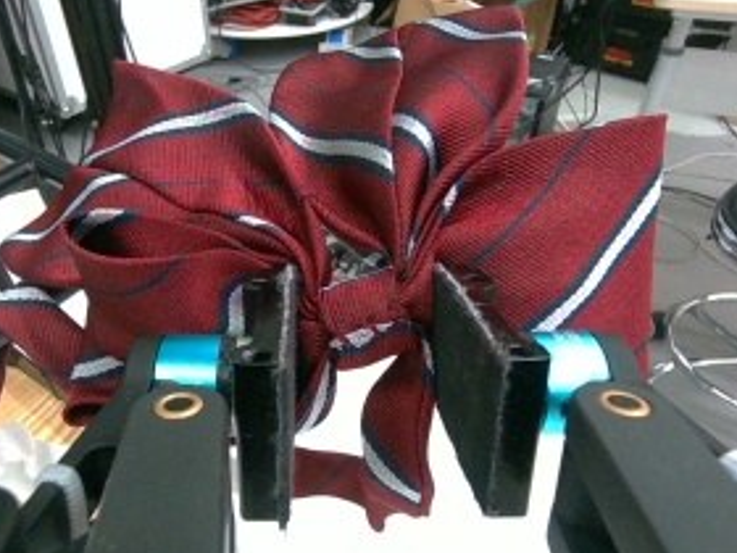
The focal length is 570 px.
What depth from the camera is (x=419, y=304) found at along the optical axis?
109 mm

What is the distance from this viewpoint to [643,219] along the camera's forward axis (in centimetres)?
10.8

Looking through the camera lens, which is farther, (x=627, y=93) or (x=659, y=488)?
(x=627, y=93)

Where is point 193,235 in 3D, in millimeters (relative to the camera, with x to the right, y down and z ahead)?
(-36, -8, 114)

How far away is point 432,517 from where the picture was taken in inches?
10.87

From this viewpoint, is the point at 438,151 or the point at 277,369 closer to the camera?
the point at 277,369

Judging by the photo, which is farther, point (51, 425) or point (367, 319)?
point (51, 425)

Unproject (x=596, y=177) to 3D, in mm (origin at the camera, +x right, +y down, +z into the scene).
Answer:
(40, -17, 107)

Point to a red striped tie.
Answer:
(338, 201)

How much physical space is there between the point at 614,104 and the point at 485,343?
245.4 cm

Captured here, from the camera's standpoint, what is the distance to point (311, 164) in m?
0.123

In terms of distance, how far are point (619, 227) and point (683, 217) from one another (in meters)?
1.778

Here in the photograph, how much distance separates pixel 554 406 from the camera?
82mm

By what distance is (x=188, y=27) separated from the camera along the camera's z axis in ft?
6.915

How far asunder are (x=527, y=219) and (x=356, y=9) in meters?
2.850

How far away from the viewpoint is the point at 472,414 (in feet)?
0.290

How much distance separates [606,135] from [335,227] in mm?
52

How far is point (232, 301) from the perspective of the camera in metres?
0.106
